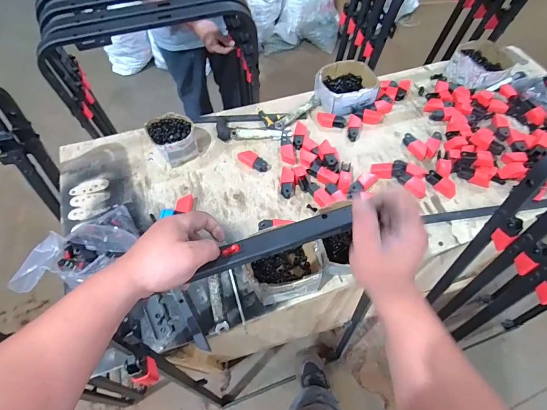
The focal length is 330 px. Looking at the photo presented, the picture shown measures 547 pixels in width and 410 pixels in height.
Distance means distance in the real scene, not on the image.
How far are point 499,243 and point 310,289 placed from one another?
450mm

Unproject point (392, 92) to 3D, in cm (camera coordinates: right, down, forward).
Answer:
(39.4, -37.5, 107.4)

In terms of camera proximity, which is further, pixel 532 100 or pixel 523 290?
pixel 532 100

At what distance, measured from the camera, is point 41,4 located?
0.78m

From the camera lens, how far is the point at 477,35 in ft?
4.40

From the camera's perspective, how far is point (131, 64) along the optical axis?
2485 millimetres

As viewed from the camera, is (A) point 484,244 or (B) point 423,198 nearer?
(A) point 484,244

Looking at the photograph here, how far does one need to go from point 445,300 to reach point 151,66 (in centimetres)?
255.0

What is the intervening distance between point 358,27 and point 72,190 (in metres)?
1.05

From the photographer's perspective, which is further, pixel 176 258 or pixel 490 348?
pixel 490 348

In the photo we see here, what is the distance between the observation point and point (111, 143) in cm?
93.2

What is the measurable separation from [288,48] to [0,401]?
2.86m

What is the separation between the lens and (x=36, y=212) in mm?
1878

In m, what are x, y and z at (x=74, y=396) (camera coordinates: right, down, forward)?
(-0.181, 0.175, 0.300)

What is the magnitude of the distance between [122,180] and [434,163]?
0.88 meters

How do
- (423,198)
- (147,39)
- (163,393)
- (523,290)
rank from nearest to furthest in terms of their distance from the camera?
(523,290), (423,198), (163,393), (147,39)

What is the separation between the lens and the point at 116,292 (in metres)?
0.32

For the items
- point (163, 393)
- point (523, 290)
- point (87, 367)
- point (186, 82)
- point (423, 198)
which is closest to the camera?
point (87, 367)

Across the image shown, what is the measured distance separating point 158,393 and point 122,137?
98.3 centimetres

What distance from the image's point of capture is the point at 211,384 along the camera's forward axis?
127.3 cm

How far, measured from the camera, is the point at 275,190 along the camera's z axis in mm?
869

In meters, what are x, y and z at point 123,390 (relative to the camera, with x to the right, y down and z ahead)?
(-0.557, 0.694, 1.224)

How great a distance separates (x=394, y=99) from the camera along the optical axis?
1070mm
